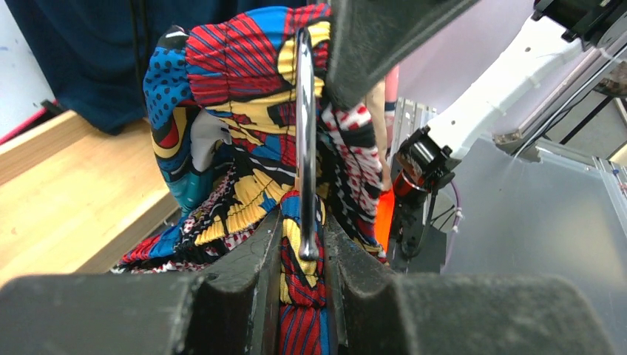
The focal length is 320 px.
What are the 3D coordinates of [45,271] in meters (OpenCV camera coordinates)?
(-0.337, 0.116, 0.405)

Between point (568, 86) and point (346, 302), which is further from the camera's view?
point (568, 86)

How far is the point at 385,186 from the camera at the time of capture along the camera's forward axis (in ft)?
1.813

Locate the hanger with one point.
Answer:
(305, 111)

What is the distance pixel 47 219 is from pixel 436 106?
30.94 inches

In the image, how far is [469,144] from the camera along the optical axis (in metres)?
0.464

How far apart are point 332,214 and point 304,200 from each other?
0.029 m

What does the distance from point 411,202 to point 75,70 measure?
594 millimetres

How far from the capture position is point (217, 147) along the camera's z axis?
0.151m

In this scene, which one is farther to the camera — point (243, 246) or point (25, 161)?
point (25, 161)

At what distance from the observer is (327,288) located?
0.102 meters

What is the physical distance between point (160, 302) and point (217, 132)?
0.113 m

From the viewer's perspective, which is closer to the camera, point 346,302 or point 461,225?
point 346,302

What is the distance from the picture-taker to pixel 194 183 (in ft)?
0.517

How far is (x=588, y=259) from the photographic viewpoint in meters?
0.587

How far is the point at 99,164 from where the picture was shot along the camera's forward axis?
0.515 m

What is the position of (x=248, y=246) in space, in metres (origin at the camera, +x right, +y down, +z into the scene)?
(-0.018, 0.020, 0.098)

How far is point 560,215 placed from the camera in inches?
25.30
